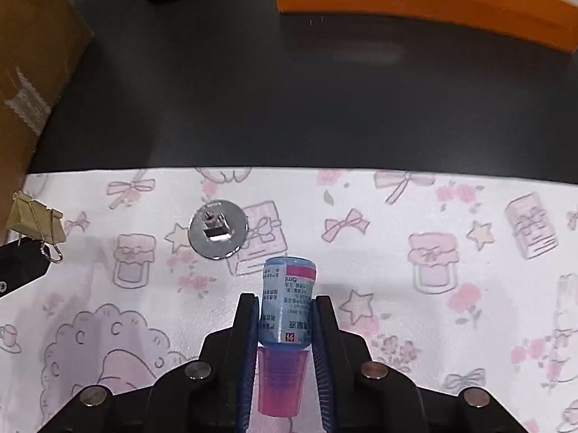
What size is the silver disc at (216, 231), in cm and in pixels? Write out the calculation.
Physical span ≈ 3.9 cm
Opposite edges: (202, 256), (234, 203)
Span in pixels = √((234 - 202)² + (256 - 203)²) = 62 px
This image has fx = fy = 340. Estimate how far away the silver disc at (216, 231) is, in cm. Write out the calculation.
Distance from the camera = focal length · physical span / span in pixels = 340 · 3.9 / 62 = 21.4 cm
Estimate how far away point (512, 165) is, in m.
0.20
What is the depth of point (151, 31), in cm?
30.2
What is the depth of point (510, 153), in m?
0.21
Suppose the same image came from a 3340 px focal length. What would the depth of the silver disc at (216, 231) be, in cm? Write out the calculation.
Distance from the camera = focal length · physical span / span in pixels = 3340 · 3.9 / 62 = 210.1 cm
